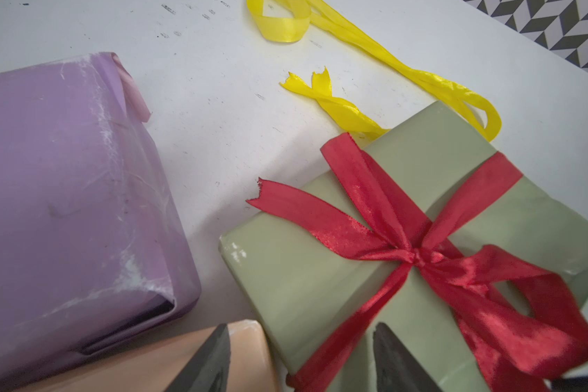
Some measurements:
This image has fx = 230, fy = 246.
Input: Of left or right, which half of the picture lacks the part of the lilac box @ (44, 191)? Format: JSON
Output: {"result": "right"}
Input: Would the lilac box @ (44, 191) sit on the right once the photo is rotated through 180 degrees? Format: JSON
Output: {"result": "yes"}
